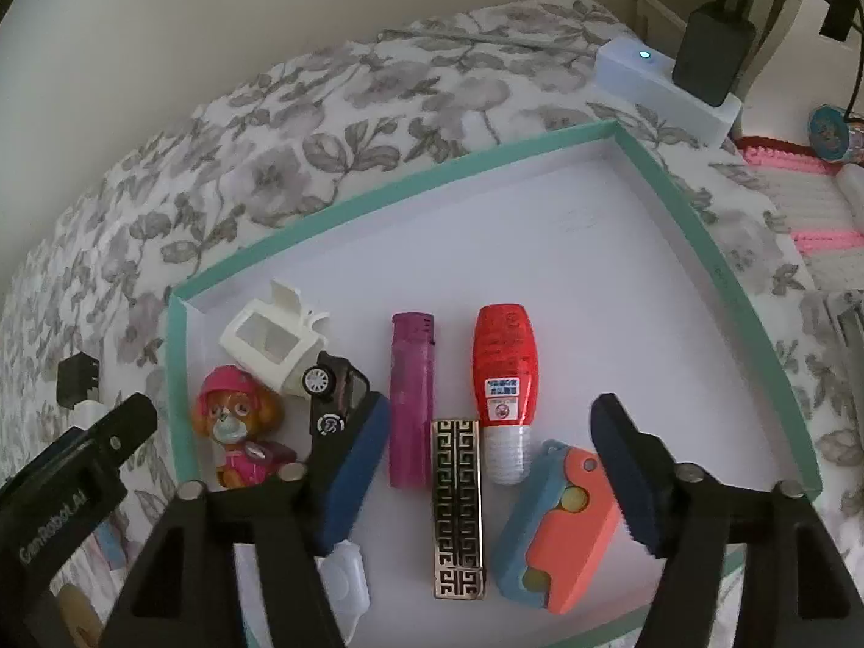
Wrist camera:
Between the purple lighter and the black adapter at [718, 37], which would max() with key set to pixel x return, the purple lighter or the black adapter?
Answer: the black adapter
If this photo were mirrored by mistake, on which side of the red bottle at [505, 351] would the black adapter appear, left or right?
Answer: left
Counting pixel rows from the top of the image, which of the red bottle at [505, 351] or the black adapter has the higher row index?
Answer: the red bottle
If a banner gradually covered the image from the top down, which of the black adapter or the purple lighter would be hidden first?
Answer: the black adapter
